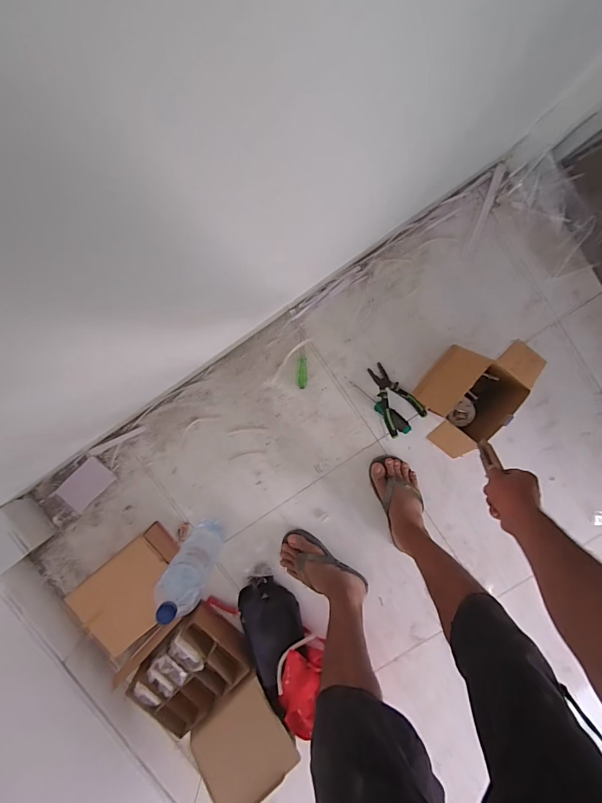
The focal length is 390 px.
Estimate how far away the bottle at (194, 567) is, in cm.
81.5
